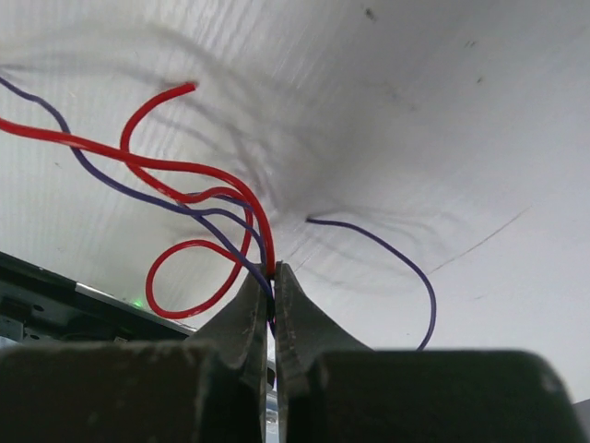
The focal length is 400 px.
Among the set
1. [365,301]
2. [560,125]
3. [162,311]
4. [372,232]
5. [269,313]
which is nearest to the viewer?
[269,313]

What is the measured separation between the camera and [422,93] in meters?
0.12

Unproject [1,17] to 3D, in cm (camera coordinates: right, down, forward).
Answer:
(-9.0, -6.2, 11.5)

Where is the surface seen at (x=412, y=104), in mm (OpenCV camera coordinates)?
(36, -36, 123)

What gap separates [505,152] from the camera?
131mm

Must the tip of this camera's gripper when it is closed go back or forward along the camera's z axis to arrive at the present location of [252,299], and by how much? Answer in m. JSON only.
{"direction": "back", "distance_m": 0.045}

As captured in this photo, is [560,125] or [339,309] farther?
[339,309]

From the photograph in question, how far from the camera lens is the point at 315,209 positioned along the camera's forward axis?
155mm

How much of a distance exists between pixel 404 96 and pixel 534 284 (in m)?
0.11

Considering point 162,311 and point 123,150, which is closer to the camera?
point 123,150

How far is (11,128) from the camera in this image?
0.463 ft

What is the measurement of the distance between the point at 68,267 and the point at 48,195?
50 millimetres

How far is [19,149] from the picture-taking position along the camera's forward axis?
15.0 cm

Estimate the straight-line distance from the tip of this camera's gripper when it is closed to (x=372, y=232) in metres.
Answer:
0.04

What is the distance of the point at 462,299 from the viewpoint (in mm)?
183

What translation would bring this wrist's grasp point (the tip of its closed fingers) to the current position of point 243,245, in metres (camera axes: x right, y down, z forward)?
(-0.012, -0.008, 0.020)

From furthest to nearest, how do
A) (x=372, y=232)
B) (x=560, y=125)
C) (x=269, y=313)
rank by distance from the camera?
(x=372, y=232)
(x=560, y=125)
(x=269, y=313)

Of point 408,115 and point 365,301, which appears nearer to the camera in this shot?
point 408,115

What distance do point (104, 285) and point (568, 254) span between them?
0.710 feet

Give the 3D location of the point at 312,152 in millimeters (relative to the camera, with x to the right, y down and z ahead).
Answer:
(6, -24, 138)

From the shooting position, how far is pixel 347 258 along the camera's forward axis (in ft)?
0.57

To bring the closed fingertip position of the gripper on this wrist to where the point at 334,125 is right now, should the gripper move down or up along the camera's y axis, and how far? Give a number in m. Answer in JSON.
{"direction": "up", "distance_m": 0.050}

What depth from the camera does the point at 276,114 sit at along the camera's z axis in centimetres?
12.9

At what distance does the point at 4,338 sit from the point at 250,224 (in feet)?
0.53

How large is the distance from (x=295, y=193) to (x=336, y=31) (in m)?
0.06

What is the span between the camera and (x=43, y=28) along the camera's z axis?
11.7 cm

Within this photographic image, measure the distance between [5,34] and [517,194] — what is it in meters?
0.18
